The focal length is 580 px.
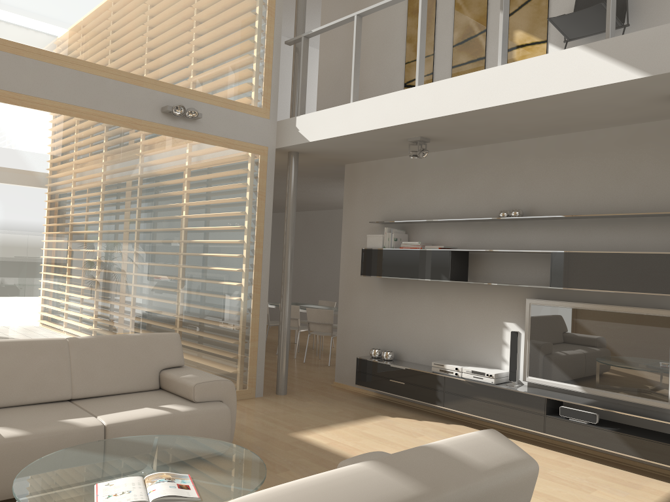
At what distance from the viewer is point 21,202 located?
15.2 ft

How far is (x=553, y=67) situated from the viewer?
158 inches

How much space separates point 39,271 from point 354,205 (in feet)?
11.6

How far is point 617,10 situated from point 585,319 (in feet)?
8.21

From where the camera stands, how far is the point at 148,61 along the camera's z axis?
5344 mm

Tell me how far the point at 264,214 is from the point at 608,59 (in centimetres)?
366

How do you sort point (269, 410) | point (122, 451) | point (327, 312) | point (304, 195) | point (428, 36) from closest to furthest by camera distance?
point (122, 451) < point (269, 410) < point (428, 36) < point (327, 312) < point (304, 195)

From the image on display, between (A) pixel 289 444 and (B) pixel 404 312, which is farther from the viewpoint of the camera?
(B) pixel 404 312

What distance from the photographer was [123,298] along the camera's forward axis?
522 centimetres

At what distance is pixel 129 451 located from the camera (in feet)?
10.5

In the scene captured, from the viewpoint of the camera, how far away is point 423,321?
20.1ft

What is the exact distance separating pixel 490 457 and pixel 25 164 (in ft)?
14.0

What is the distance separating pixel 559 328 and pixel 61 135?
14.7 ft

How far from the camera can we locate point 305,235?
13563mm

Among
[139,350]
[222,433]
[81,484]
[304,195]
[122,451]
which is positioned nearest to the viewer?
[81,484]

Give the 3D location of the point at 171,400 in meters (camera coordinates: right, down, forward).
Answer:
(-1.18, 1.07, 4.17)

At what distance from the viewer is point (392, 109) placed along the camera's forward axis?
510cm

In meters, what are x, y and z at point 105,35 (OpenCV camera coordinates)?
(-2.01, -1.88, 5.07)

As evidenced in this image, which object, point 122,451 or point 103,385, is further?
point 103,385

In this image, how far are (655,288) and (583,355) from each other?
859mm

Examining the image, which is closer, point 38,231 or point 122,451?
point 122,451

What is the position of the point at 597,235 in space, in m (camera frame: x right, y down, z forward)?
(2.18, -0.13, 4.82)

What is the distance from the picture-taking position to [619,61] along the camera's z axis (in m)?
3.69
